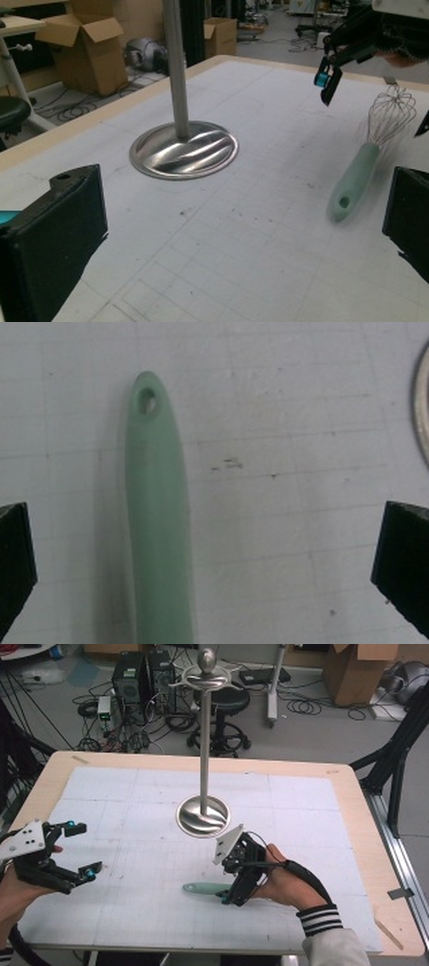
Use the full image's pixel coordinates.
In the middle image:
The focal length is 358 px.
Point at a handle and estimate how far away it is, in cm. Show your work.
Position in the image: (160, 526)
Endpoints: (130, 537), (189, 532)
Size in pixels = √((189 − 130)² + (537 − 532)²) = 59 px
Real size ≈ 2.5 cm
Depth = focal length × real size / size in pixels = 358 × 2.5 / 59 = 15.2 cm
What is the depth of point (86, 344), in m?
0.18
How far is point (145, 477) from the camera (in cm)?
14.7
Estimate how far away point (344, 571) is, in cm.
16.9
